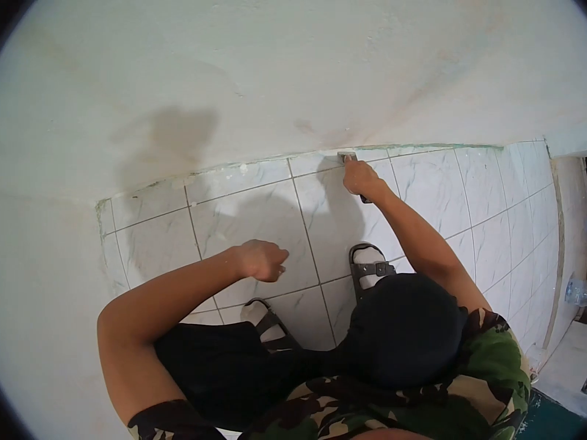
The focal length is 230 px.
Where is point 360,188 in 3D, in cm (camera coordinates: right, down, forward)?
(13.3, -6.4, 43.3)

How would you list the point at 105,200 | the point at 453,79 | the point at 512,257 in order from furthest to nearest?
1. the point at 512,257
2. the point at 105,200
3. the point at 453,79

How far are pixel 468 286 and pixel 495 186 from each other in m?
0.735

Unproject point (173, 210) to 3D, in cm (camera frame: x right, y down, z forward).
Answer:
(-33.9, -2.5, 57.1)

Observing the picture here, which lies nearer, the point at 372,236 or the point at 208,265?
the point at 208,265

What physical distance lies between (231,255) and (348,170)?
312 mm

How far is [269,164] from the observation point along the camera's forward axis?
589 millimetres

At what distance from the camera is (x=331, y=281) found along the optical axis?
0.595 metres

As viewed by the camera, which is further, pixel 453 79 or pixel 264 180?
pixel 264 180

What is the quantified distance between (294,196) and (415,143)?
42.7 cm

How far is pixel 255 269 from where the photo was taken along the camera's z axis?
0.361 m

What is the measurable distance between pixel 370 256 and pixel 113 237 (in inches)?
30.78

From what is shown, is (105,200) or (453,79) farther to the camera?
(105,200)

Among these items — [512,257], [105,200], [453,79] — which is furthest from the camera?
[512,257]

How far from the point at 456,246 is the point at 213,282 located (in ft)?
2.446

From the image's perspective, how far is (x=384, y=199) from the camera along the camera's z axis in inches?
15.72

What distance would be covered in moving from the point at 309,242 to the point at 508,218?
0.896 m

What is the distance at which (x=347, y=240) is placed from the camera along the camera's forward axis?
0.597 m

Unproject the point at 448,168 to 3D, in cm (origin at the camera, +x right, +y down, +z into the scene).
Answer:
(52.9, -17.9, 62.5)

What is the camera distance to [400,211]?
15.01 inches

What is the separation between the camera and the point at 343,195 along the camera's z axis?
0.598 m

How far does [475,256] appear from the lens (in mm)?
626

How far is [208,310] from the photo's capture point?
58.1cm
